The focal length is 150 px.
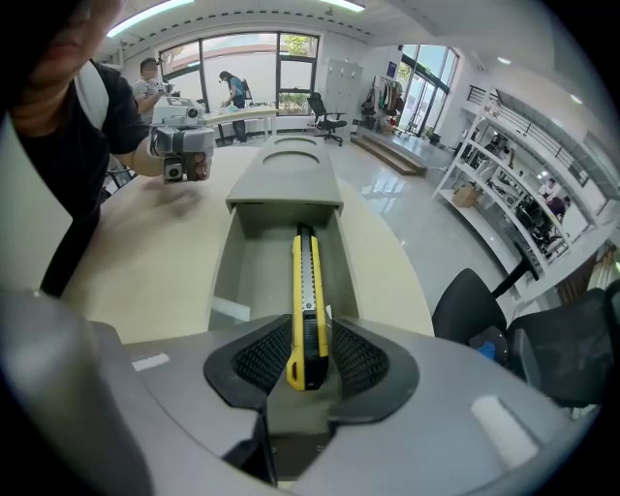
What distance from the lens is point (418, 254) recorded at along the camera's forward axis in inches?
47.17

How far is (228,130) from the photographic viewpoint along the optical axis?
249.4cm

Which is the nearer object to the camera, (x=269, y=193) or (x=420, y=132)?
(x=269, y=193)

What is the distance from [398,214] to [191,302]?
1.829m

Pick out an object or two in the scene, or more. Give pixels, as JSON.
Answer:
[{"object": "yellow knife", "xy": [307, 281]}]

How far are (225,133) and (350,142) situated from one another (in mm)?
2876

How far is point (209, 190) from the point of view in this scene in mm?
250

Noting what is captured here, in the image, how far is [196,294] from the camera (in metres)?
0.138

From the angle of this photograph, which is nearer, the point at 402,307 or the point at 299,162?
the point at 402,307

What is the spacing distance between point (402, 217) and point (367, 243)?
1632 millimetres

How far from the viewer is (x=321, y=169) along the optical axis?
0.618 feet

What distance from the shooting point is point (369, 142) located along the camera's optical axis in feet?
9.241

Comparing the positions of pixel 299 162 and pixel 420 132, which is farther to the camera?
pixel 420 132

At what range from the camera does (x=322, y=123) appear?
2.427 metres

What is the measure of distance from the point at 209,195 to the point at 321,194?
230 millimetres

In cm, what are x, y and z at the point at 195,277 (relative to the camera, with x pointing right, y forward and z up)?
(-14.5, 15.0, -4.0)

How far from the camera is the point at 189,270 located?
15.4 centimetres

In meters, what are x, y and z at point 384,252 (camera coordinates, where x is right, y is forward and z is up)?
(0.099, 0.189, -0.009)
